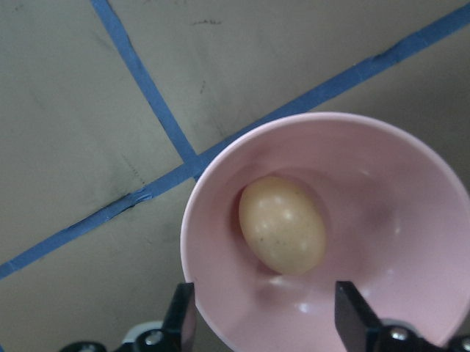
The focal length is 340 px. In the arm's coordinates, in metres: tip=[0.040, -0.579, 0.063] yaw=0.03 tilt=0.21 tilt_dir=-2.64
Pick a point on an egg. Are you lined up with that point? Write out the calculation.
Egg: at (281, 221)
Spot straight below the gripper: (269, 269)
Gap right in the image ≈ 0.007 m
Gap up in the image ≈ 0.029 m
Image right, in the arm's axes = (cos(yaw), sin(yaw)) = (cos(0.03), sin(0.03)) = (1.000, 0.030)
Image up, in the arm's axes = (-sin(yaw), cos(yaw)) = (-0.030, 1.000)
Move = gap right · image right + gap up · image up = 0.007 · (1.000, 0.030) + 0.029 · (-0.030, 1.000) = (0.006, 0.029) m
Goal = tip + move = (0.040, -0.579) + (0.006, 0.029) = (0.046, -0.550) m
Length of the move = √(0.006² + 0.029²) = 0.030 m
Lined up (within 0.02 m)? 0.030 ≥ 0.02, so no
